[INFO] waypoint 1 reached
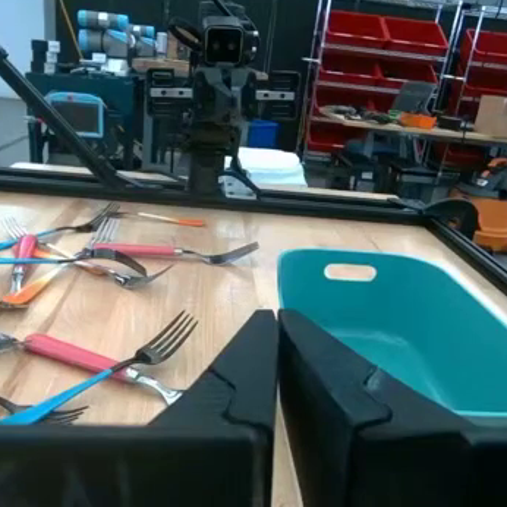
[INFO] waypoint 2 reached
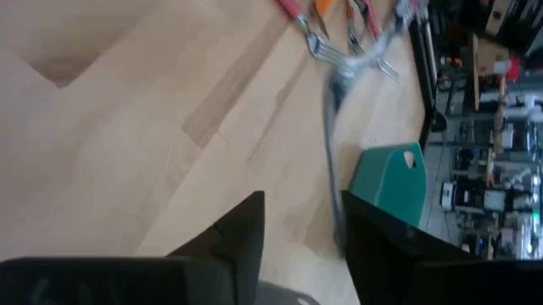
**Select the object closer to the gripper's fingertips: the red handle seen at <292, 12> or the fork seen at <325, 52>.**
the red handle

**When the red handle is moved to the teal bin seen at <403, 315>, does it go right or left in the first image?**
right

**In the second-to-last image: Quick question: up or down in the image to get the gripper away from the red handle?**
up

